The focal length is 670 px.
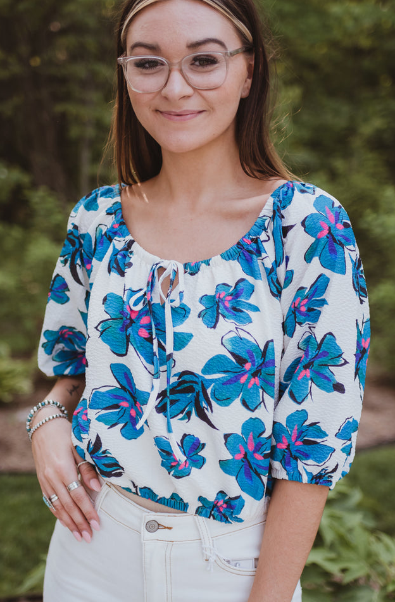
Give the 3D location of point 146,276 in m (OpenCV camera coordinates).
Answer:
(-0.10, -0.05, 1.31)

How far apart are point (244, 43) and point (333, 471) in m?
0.83

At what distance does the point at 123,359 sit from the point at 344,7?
7377mm

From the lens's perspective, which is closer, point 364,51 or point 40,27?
point 40,27

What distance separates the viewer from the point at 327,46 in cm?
1038

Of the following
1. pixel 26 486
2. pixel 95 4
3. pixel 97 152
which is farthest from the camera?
pixel 97 152

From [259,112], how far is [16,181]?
6.18 metres

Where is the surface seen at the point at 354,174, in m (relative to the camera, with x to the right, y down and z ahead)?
(1.98, -1.60, 8.69)

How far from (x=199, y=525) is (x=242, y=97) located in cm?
86

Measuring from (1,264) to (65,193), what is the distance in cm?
101

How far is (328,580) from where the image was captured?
6.50 feet

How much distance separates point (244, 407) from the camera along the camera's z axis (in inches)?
47.3

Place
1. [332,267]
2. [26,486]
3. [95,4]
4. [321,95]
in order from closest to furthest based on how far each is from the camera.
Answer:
[332,267], [26,486], [95,4], [321,95]

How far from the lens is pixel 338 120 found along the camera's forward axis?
9.55 metres

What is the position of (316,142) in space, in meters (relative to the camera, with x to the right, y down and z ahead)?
(1.73, -2.32, 10.02)

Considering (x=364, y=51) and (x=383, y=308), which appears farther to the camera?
(x=364, y=51)

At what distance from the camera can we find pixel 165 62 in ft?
4.24

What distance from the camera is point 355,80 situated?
36.0 ft

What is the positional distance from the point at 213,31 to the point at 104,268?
497mm

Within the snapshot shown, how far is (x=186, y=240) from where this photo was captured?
1332 millimetres

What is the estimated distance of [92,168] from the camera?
738 centimetres

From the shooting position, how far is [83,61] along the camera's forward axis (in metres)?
6.20

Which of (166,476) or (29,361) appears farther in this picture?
(29,361)
